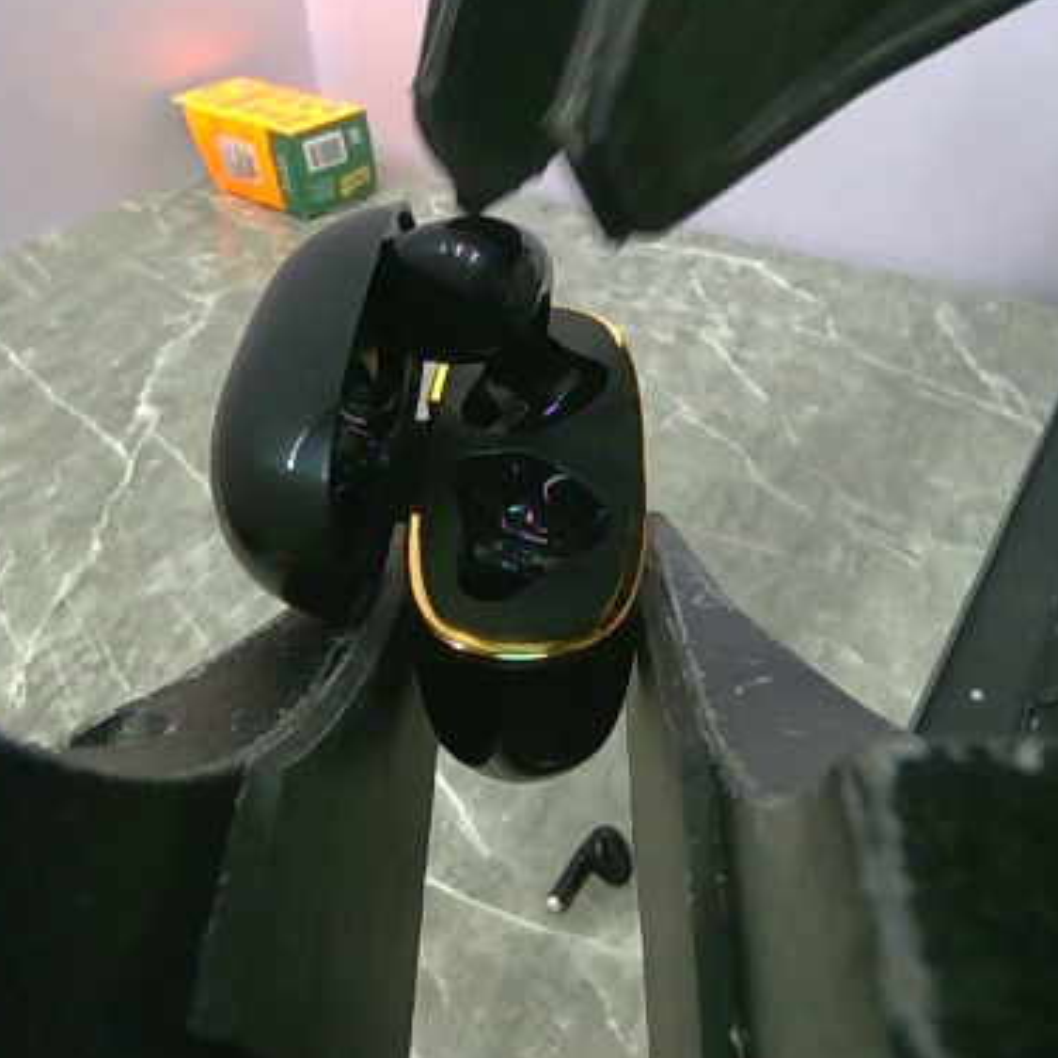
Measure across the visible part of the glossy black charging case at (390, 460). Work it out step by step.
Actual size ≈ 4.3 cm
Opposite edges: (228, 370), (632, 595)
Size in pixels = √((632 − 228)² + (595 − 370)²) = 462 px
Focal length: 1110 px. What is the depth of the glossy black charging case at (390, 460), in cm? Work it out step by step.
Distance from the camera = focal length × actual size / size in pixels = 1110 × 4.3 / 462 = 10.3 cm
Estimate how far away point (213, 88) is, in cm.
90.4
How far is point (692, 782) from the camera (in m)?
0.068
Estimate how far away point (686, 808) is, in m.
0.067
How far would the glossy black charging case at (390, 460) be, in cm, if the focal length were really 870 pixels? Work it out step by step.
Distance from the camera = focal length × actual size / size in pixels = 870 × 4.3 / 462 = 8.1 cm
